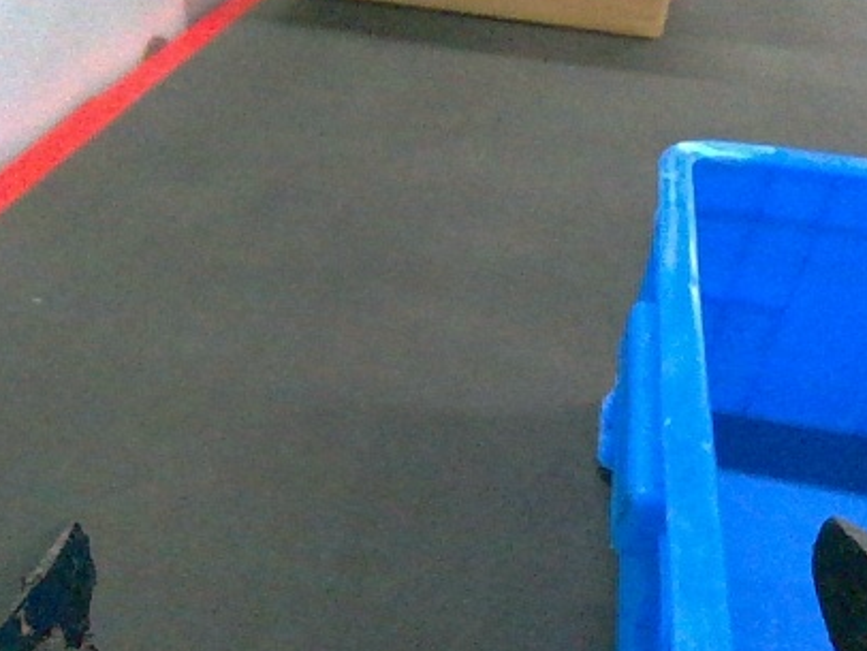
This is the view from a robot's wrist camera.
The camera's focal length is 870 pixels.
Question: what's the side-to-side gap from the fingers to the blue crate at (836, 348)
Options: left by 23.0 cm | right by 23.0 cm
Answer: right by 23.0 cm

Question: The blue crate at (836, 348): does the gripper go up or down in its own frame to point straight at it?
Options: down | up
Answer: down

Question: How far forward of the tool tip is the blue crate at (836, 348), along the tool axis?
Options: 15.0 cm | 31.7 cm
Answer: 31.7 cm

